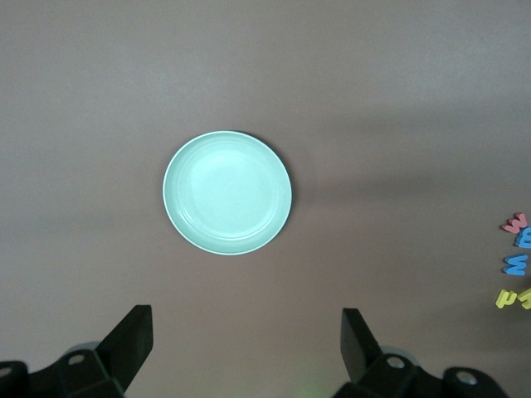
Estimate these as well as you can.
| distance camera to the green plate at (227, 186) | 52 cm. |
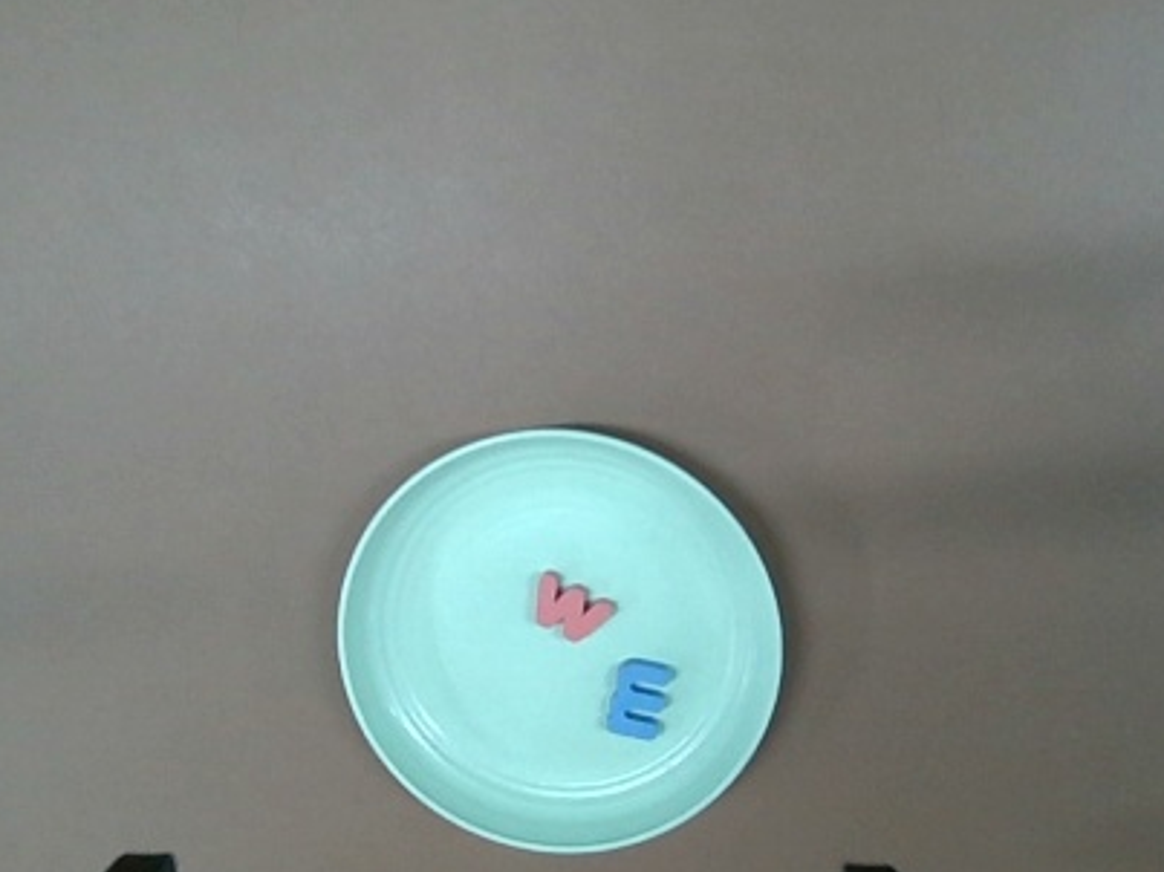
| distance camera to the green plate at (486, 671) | 53 cm. |
